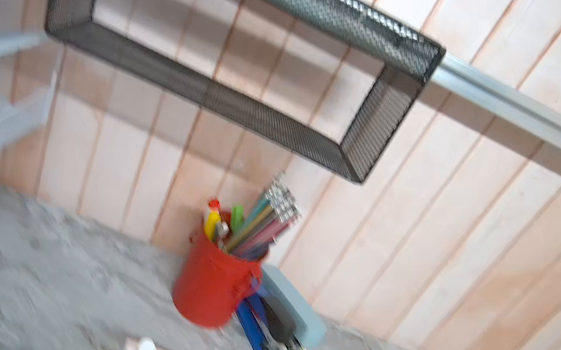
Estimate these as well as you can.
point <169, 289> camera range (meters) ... 0.501
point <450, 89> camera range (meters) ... 0.485
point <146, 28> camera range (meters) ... 0.463
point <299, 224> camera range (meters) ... 0.582
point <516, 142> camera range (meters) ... 0.566
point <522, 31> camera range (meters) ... 0.512
